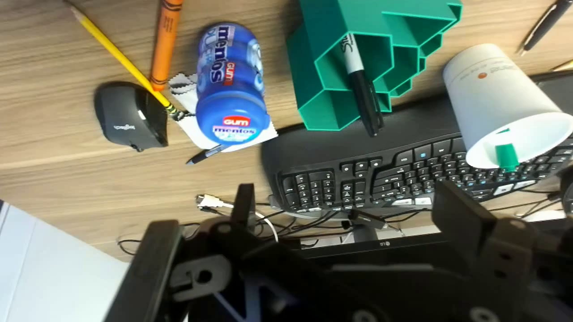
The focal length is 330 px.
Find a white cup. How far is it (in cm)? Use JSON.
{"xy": [487, 89], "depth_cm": 29.7}
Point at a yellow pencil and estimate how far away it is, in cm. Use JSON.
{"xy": [124, 61], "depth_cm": 29.0}
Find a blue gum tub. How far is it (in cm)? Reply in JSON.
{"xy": [228, 84], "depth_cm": 22.8}
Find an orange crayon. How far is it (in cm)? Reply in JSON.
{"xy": [165, 45], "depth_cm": 27.6}
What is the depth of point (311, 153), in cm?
43.2
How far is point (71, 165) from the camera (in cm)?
43.4
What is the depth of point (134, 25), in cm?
26.6
